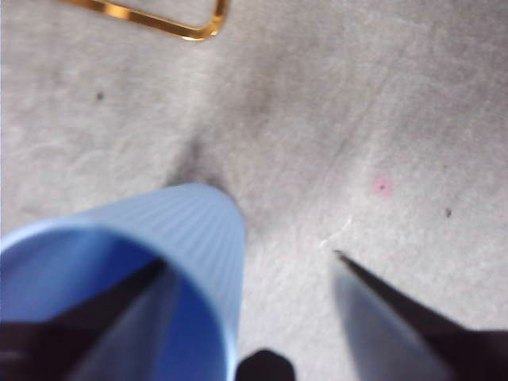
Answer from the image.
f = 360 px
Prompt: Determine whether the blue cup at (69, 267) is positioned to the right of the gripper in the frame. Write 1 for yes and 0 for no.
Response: 0

